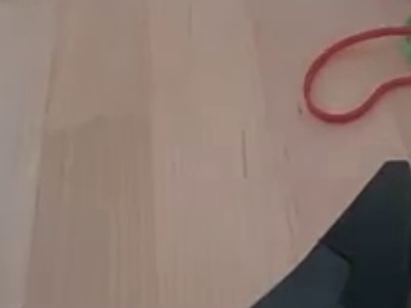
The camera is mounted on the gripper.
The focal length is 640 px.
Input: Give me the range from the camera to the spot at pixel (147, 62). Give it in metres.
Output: 0.302 metres.
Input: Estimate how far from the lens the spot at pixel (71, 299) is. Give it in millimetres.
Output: 240 millimetres.
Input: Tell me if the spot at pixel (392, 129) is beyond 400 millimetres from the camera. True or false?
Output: False.
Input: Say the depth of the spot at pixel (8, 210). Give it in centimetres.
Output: 27.5 centimetres.
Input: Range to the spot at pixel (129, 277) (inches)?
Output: 9.3 inches.
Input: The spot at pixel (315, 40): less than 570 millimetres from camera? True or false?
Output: True.
